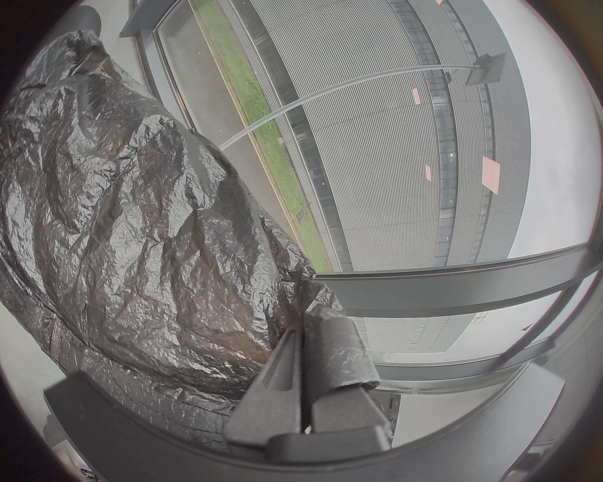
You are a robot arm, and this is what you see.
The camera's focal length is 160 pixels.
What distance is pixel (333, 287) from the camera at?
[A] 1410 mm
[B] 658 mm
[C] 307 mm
B

